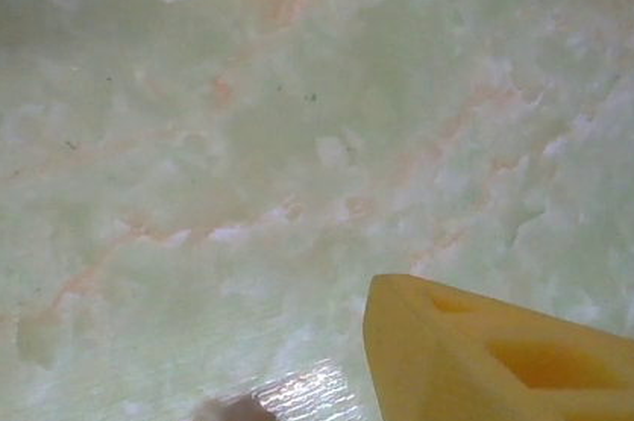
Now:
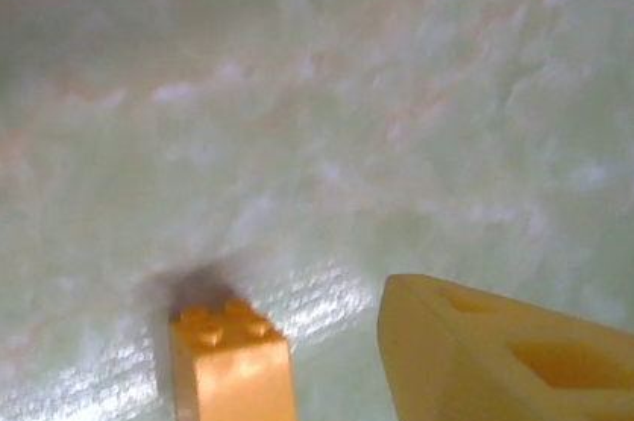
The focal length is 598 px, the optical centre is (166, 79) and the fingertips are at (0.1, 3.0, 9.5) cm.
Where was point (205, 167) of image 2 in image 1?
[254, 300]
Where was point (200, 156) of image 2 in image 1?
[250, 290]
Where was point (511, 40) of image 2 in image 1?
[516, 187]
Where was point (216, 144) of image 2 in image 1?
[263, 280]
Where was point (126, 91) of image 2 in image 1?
[188, 231]
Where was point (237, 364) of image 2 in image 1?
out of view
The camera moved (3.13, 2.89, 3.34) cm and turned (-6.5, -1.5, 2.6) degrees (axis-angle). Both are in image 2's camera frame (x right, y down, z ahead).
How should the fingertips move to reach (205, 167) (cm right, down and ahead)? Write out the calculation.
Match in image 1: (254, 300)
Lens distortion: small
Corrected for the turn = (254, 300) rotated by (6.5, 1.5, -2.6) degrees = (275, 222)
Disparity in x = 275 - 205 = 70 px
Pixels from centre = 275 - 166 = 109 px
Depth = (focal length * move right - pixels from centre * move ahead) / disparity = (598 * 3.13 - 109 * 3.34) / 70 = (1871.74 - 364.06) / 70 = 1507.68 / 70 = 21.5 cm
Right of the camera = (x - centre x) * depth / focal length = (205 - 166) * 21.5 / 598 = 1.4 cm
Down from the camera = (y - centre y) * depth / focal length = (167 - 79) * 21.5 / 598 = 3.2 cm
From the fingertips = (right, down, depth) - fingertips = (1.4, 3.2, 21.5) - (0.1, 3.0, 9.5) = (1.3, 0.2, 12.0) cm
Would closing now pinch that exact spot? no
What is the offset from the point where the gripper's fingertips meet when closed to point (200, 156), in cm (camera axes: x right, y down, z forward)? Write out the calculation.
Match in image 1: (250, 290)
Lens distortion: small
Corrected for the turn = (250, 290) rotated by (6.5, 1.5, -2.6) degrees = (271, 213)
Disparity in x = 271 - 200 = 71 px
Pixels from centre = 271 - 166 = 105 px
Depth = (focal length * move right - pixels from centre * move ahead) / disparity = (598 * 3.13 - 105 * 3.34) / 71 = (1871.74 - 350.7) / 71 = 1521.04 / 71 = 21.4 cm
Right of the camera = (x - centre x) * depth / focal length = (200 - 166) * 21.4 / 598 = 1.2 cm
Down from the camera = (y - centre y) * depth / focal length = (156 - 79) * 21.4 / 598 = 2.8 cm
From the fingertips = (right, down, depth) - fingertips = (1.2, 2.8, 21.4) - (0.1, 3.0, 9.5) = (1.1, -0.2, 11.9) cm
Would closing now pinch that exact spot? no
